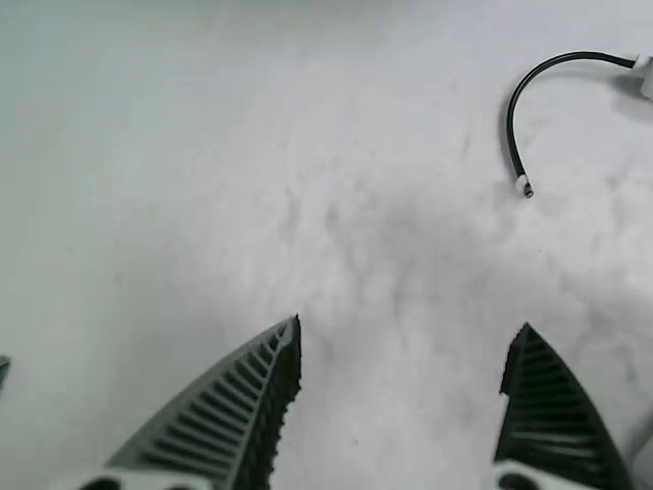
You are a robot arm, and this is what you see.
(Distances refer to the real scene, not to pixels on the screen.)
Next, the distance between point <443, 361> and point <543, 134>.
0.108 m
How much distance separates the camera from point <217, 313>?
0.189 m
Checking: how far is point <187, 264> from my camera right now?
0.200 m
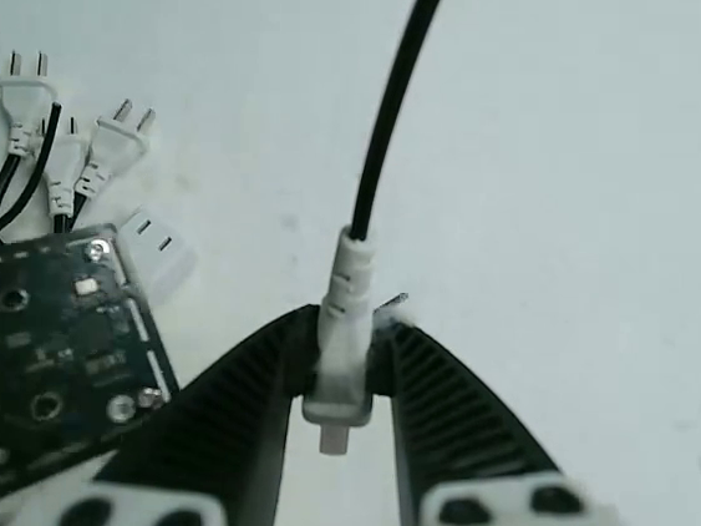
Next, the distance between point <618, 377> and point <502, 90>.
0.162 m
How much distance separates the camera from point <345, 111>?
0.294 m
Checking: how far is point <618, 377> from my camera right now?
0.261 m
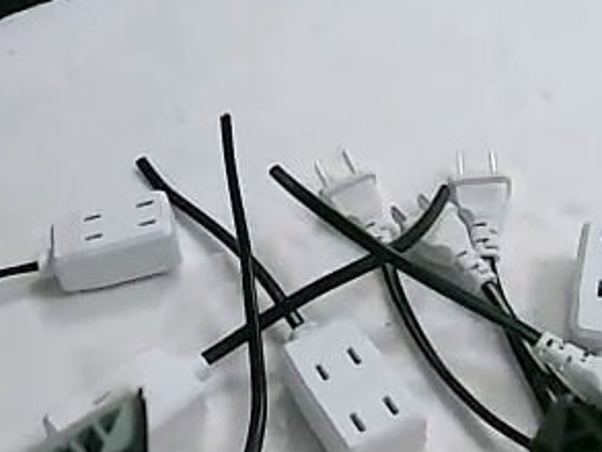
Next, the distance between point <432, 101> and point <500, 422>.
0.141 m
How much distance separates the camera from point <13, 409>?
0.292 m
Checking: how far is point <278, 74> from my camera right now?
0.389 m
